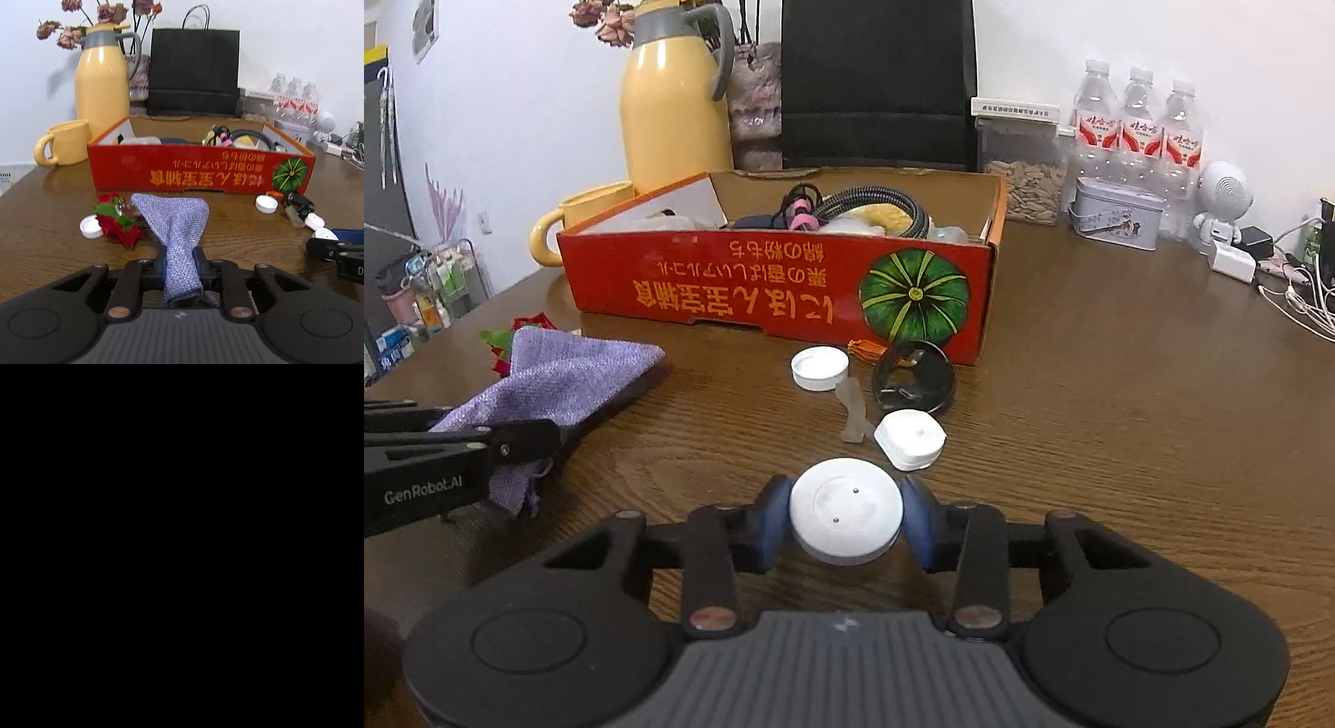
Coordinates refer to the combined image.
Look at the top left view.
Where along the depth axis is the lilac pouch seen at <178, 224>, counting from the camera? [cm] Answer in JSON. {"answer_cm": 15.5}
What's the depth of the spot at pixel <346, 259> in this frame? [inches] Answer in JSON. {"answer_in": 4.4}
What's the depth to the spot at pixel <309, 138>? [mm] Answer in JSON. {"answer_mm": 647}
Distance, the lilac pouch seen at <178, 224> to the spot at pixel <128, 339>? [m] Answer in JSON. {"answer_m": 0.113}
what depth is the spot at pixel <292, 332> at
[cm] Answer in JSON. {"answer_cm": 4.1}
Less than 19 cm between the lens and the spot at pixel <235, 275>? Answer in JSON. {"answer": true}
